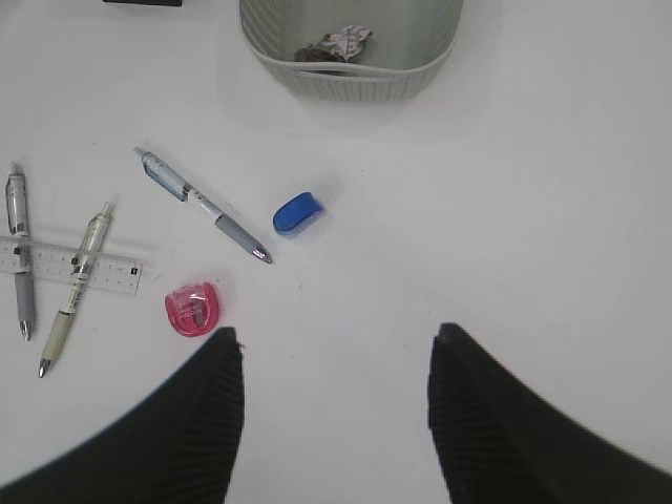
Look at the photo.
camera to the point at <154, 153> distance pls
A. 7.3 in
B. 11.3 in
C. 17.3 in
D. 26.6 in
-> C. 17.3 in
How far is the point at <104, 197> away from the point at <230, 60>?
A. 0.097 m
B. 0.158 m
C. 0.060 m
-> B. 0.158 m
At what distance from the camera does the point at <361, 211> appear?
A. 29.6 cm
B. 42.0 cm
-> B. 42.0 cm
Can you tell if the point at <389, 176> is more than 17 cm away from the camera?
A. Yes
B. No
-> A. Yes
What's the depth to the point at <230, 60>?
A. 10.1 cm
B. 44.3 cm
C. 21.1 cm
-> B. 44.3 cm
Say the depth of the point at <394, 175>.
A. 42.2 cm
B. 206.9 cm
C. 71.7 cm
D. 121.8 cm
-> A. 42.2 cm
